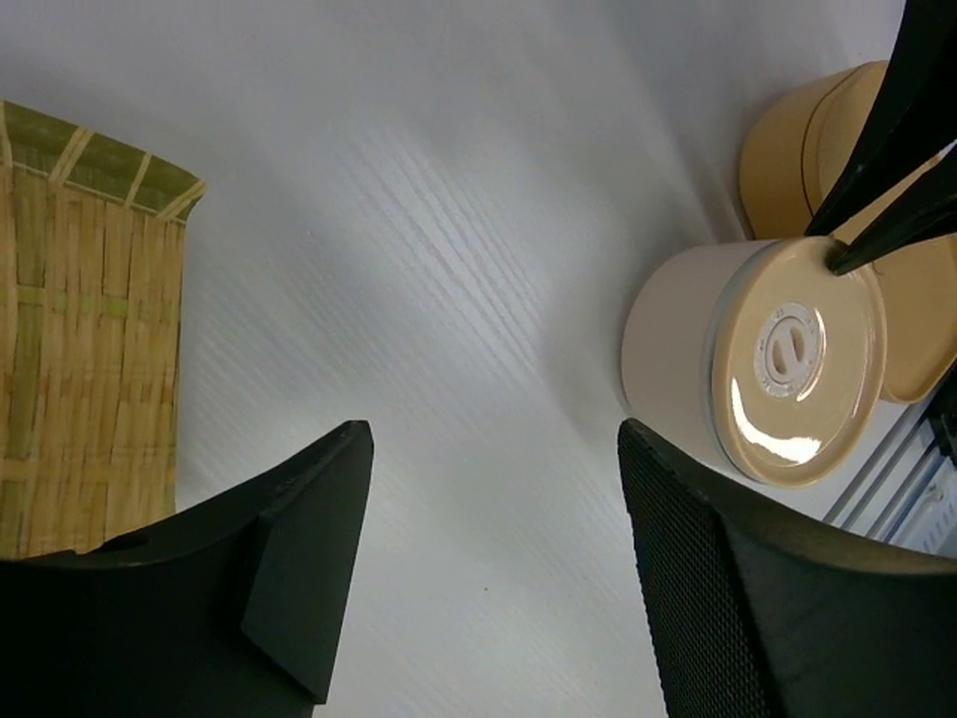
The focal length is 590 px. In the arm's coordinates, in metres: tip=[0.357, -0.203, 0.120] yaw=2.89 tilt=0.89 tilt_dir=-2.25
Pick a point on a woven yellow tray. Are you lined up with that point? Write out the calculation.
Woven yellow tray: at (94, 210)
Going straight down, the gripper lands at: (378, 386)
Offset right in the picture ~ -0.092 m
Offset up in the picture ~ 0.062 m
Picture right, in the arm's axes = (cos(yaw), sin(yaw)) = (cos(2.89), sin(2.89)) = (-0.969, 0.249)
Picture up, in the arm's axes = (-sin(yaw), cos(yaw)) = (-0.249, -0.969)
Move = offset right * picture right + offset up * picture up = -0.092 * (-0.969, 0.249) + 0.062 * (-0.249, -0.969) = (0.074, -0.083) m
Target = tip + move = (0.357, -0.203) + (0.074, -0.083) = (0.431, -0.286) m
Distance to move = sqrt(0.074**2 + (-0.083)**2) = 0.111 m
Lined up (within 0.02 m)? 0.111 >= 0.02, so no
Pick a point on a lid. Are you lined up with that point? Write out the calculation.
Lid: at (802, 329)
Going straight down, the gripper lands at: (378, 386)
Offset right in the picture ~ 0.177 m
Offset up in the picture ~ 0.022 m
Picture right, in the arm's axes = (cos(yaw), sin(yaw)) = (cos(2.89), sin(2.89)) = (-0.969, 0.249)
Picture up, in the arm's axes = (-sin(yaw), cos(yaw)) = (-0.249, -0.969)
Move = offset right * picture right + offset up * picture up = 0.177 * (-0.969, 0.249) + 0.022 * (-0.249, -0.969) = (-0.177, 0.023) m
Target = tip + move = (0.357, -0.203) + (-0.177, 0.023) = (0.180, -0.180) m
Distance to move = sqrt((-0.177)**2 + 0.023**2) = 0.178 m
Lined up (within 0.02 m)? 0.178 >= 0.02, so no
